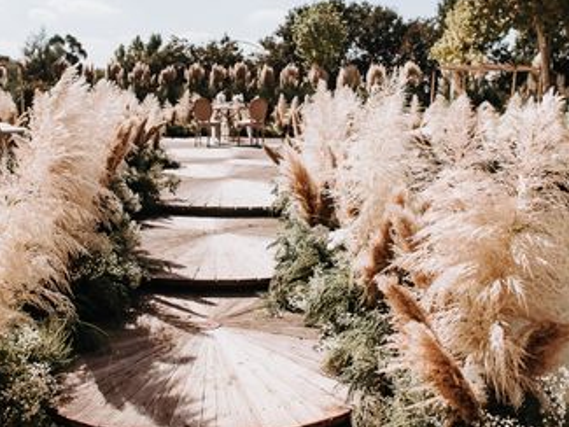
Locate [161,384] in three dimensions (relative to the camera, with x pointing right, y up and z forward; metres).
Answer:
(-0.73, -1.00, 3.52)

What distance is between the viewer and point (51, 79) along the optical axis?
17.1 metres

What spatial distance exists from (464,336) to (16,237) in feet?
7.44

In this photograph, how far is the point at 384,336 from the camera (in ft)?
11.5

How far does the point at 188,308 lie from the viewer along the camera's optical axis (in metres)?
4.74

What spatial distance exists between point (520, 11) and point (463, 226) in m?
23.9

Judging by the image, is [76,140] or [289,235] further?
[289,235]

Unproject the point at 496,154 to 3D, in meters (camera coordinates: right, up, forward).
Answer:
(1.06, 0.30, 3.08)

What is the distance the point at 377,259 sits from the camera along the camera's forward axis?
141 inches

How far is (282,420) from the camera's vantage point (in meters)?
3.21

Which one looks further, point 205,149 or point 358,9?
point 358,9

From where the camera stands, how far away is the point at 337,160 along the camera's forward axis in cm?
536

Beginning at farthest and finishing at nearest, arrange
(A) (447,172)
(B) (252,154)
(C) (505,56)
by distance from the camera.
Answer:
(C) (505,56) > (B) (252,154) > (A) (447,172)

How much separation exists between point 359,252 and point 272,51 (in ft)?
122

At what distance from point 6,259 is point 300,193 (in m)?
2.92

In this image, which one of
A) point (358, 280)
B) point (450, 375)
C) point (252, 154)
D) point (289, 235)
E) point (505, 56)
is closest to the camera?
point (450, 375)

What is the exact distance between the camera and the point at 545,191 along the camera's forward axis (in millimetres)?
2833

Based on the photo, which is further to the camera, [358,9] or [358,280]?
[358,9]

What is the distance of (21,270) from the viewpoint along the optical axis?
296cm

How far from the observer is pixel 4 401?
2.87m

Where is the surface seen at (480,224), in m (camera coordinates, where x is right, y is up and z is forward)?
(0.84, -0.04, 2.67)

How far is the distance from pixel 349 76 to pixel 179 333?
18.2 m

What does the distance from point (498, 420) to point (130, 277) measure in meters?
3.04
